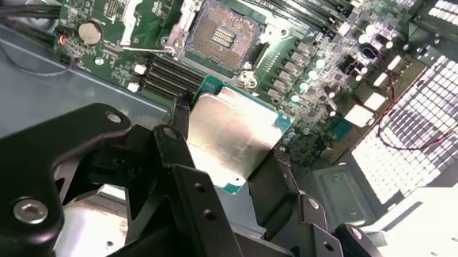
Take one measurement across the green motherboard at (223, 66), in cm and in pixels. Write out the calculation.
Physical size ≈ 31.6 cm
Edge pixels: (77, 66), (410, 66)
Size in pixels = 410 - 77 = 333 px
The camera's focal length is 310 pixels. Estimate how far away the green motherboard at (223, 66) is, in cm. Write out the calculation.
Depth = focal length * physical size / size in pixels = 310 * 31.6 / 333 = 29.4 cm
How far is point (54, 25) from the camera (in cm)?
30.5
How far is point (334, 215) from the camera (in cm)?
26.8
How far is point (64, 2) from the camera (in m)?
0.278
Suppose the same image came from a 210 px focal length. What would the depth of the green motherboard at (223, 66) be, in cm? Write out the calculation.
Depth = focal length * physical size / size in pixels = 210 * 31.6 / 333 = 19.9 cm
